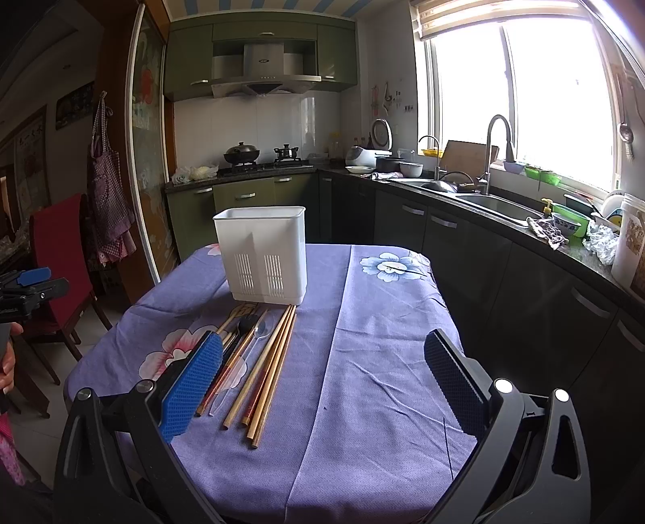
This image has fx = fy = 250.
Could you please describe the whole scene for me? A table with a purple flowered cloth stands in a kitchen with green and dark cabinets. A stove with a range hood is at the back, and a sink sits beneath a bright window on the right. A red chair and a hanging apron can be seen on the left.
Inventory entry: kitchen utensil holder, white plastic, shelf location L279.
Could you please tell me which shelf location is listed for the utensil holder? Shelf location L279.
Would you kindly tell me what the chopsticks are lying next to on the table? They are lying next to a white plastic holder with slots.
Camera-to-purple flowered tablecloth near <363, 363> range? 0.304 m
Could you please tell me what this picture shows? It shows a kitchen seen from behind a gripper's two jaws, with a cloth-covered table in the foreground and counters and cabinets around it.
